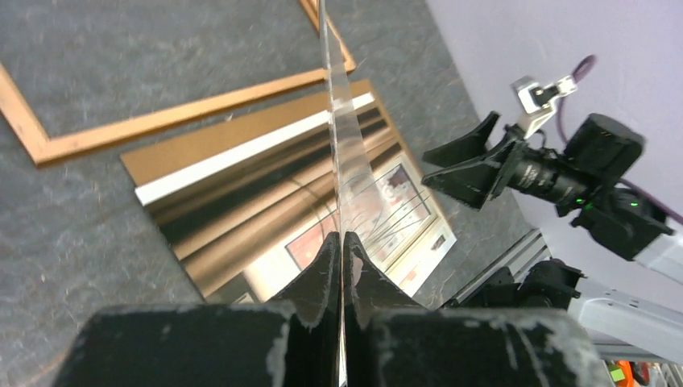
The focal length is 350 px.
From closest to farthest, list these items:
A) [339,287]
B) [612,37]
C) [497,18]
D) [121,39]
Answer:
[339,287]
[121,39]
[612,37]
[497,18]

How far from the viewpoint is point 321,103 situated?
20.35 inches

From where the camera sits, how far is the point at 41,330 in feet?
0.89

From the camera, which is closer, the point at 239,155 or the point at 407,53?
the point at 239,155

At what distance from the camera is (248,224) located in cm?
39.4

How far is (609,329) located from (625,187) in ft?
0.64

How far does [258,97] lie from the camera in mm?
439

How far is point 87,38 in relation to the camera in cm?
35.5

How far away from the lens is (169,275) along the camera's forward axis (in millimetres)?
335

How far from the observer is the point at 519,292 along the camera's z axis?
539 mm

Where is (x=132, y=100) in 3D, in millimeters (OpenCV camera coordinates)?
(-226, -99, 363)

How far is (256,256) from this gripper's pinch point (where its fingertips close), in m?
0.26

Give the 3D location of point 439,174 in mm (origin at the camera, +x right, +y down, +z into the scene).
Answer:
(117, -26, 442)

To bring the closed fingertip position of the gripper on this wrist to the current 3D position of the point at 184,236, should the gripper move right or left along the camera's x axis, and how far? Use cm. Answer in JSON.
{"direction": "left", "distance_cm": 16.2}

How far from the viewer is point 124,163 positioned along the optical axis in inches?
13.31

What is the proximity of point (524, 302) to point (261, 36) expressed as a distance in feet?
1.81

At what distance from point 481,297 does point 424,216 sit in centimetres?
17.3

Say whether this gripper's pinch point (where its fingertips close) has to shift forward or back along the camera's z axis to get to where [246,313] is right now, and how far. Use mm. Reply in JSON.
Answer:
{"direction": "back", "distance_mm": 115}

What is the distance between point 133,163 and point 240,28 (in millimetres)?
246

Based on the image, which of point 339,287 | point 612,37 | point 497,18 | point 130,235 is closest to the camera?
point 339,287

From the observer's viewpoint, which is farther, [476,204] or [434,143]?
[434,143]

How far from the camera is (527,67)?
2.456 ft

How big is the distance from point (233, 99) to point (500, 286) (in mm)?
518

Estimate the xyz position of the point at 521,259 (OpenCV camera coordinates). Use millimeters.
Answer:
(369, 136, 732)

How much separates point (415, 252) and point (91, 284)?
407 mm

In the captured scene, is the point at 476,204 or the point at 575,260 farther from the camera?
the point at 575,260

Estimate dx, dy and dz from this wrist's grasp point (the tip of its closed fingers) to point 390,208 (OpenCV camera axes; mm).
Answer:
(69, 2, 389)
